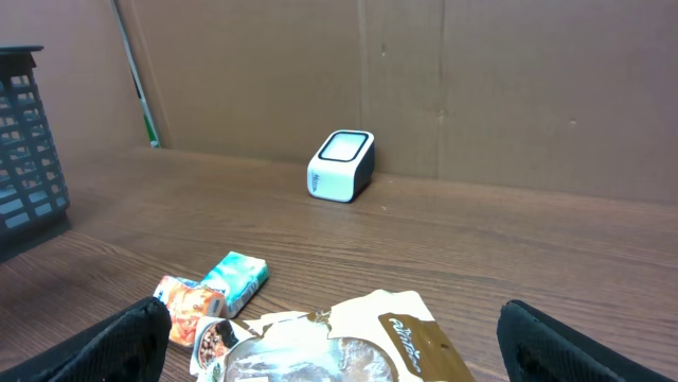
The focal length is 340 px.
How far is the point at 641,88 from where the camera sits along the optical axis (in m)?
0.456

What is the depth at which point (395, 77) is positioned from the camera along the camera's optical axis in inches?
23.75

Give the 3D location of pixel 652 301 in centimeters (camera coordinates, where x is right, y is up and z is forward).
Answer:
(30.7, -10.9, 33.1)

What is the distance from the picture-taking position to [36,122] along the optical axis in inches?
19.47

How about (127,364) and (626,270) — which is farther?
(626,270)

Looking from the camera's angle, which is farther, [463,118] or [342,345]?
[463,118]

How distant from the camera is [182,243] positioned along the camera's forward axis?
50.1cm

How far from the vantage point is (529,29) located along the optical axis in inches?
19.18

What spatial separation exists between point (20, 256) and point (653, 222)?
889 millimetres

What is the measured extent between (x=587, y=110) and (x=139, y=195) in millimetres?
784

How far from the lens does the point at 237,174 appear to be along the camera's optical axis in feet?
2.435

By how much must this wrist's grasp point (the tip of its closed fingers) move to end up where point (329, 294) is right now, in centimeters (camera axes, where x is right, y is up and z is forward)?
(-0.6, -8.0, 28.2)

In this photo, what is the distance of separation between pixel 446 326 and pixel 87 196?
2.386 ft

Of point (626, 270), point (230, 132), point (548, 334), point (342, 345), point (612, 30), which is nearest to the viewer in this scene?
point (548, 334)

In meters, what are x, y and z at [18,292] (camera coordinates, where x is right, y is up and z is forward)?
(-0.395, -0.128, 0.424)

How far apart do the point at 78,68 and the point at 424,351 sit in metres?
1.071

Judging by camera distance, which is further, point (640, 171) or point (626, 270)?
point (640, 171)

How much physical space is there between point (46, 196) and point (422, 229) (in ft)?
1.855

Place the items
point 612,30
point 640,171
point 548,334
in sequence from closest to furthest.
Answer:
point 548,334
point 612,30
point 640,171

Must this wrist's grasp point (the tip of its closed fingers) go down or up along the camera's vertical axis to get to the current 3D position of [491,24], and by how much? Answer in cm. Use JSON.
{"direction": "up", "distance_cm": 27.9}

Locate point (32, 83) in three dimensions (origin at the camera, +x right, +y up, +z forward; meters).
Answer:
(-0.430, 0.150, 0.482)

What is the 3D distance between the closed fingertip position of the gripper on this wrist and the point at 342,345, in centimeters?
20.4

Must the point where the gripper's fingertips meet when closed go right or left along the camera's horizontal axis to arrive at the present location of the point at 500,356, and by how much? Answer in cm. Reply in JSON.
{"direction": "right", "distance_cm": 14.0}

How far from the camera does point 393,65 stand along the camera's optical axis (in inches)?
23.47

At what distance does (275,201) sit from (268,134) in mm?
251

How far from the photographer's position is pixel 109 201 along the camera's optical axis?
0.665 meters

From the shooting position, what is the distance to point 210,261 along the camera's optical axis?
1.485ft
